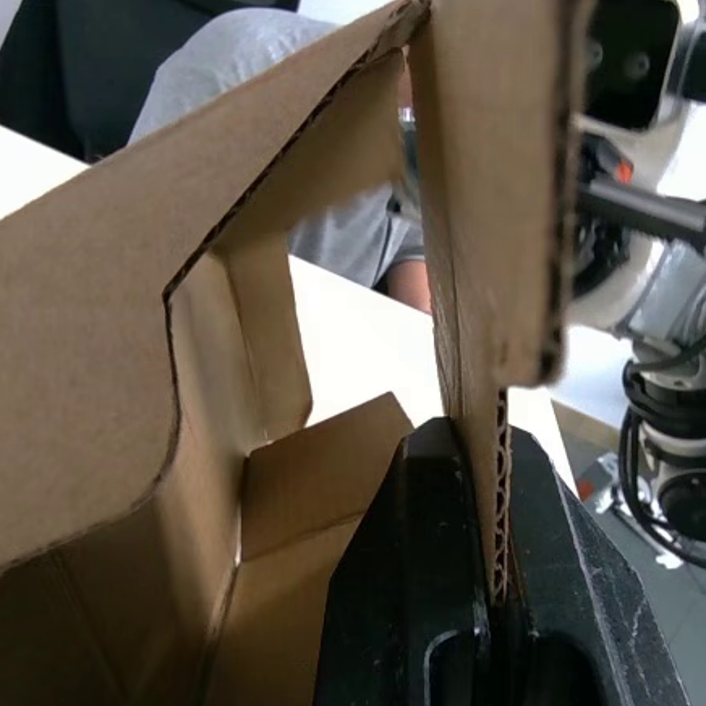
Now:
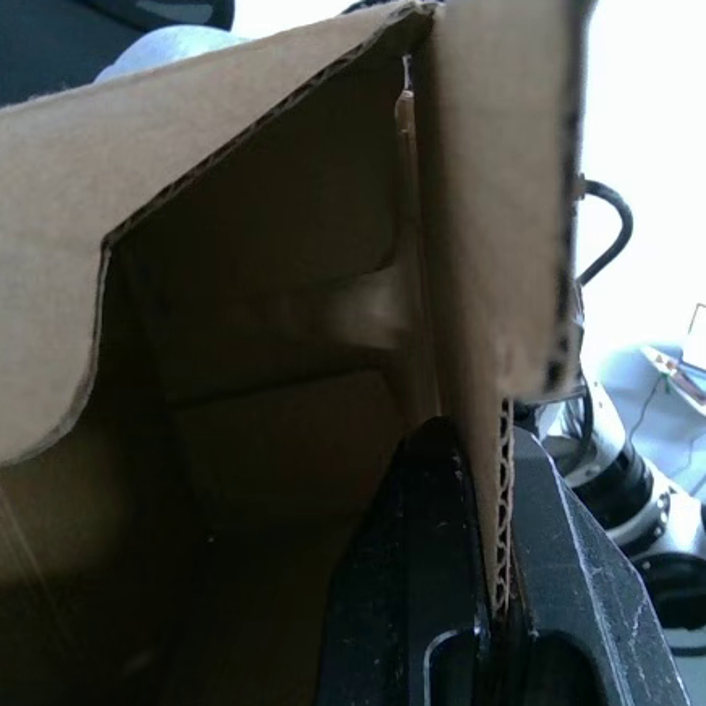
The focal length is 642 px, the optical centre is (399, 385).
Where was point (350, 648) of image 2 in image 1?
on the gripper
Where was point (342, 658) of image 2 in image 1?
on the gripper
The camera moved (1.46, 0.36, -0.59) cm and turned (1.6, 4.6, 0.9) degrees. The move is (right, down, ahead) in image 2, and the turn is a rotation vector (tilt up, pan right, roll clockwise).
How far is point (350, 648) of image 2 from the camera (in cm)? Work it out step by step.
Match in image 1: it moves with the camera, so can't triangulate
Depth ≈ 6.1 cm
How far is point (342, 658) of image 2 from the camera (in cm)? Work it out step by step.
Match in image 1: it moves with the camera, so can't triangulate
Depth ≈ 6.0 cm
